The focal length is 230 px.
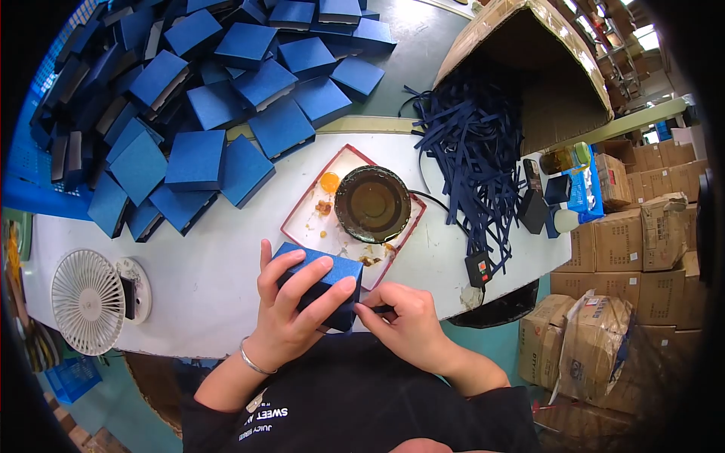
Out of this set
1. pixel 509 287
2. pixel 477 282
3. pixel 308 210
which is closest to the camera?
pixel 308 210

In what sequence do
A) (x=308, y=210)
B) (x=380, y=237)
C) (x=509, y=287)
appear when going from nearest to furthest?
(x=380, y=237), (x=308, y=210), (x=509, y=287)

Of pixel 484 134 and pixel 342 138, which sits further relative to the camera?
pixel 484 134

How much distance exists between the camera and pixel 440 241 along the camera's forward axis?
45.4 cm

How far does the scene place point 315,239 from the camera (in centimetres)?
39.1

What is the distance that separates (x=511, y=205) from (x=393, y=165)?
34.2 cm

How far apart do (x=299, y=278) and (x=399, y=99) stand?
1.482 feet

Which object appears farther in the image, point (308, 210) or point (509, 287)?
point (509, 287)

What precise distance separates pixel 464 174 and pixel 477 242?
0.154 metres

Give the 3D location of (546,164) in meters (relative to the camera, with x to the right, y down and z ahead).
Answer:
(0.629, -0.224, 0.580)

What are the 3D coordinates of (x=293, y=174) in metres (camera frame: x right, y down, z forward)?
(-0.117, -0.098, 0.388)

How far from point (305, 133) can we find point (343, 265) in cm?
25.6

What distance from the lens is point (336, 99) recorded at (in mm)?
382

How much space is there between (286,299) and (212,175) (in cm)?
21.9

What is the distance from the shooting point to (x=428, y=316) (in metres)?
0.229

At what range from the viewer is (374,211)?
34.6 centimetres

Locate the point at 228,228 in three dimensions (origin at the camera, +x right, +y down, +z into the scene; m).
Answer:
(-0.222, -0.003, 0.349)

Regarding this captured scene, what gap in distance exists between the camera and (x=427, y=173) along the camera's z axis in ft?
1.494

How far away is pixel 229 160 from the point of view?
32.5cm

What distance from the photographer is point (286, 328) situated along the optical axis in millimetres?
205

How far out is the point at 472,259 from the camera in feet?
1.496

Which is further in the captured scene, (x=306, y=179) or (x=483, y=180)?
(x=483, y=180)

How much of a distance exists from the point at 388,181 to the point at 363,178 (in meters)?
0.040
